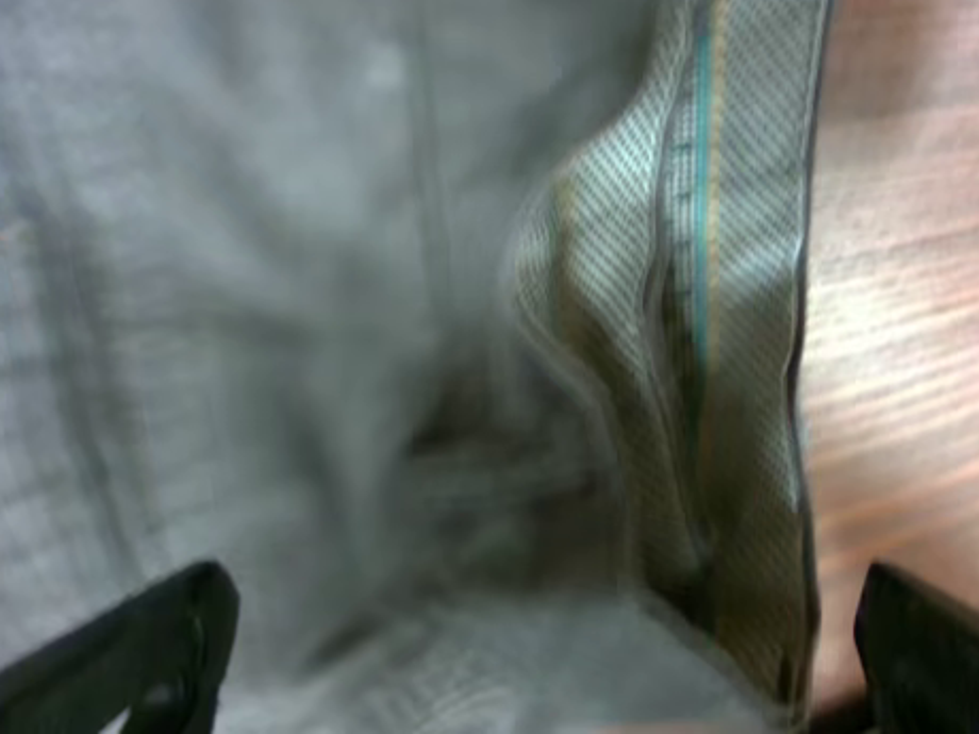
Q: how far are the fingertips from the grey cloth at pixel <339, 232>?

I estimate 96 mm.

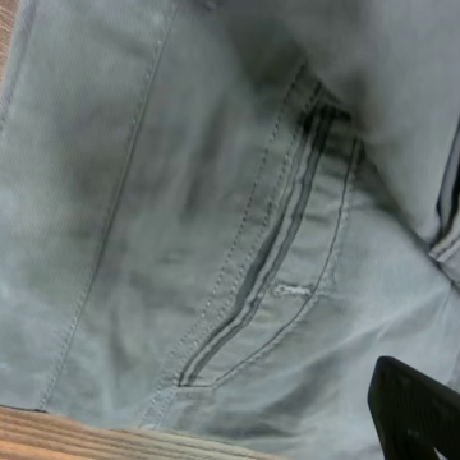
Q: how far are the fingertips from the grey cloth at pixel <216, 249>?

I estimate 86 mm.

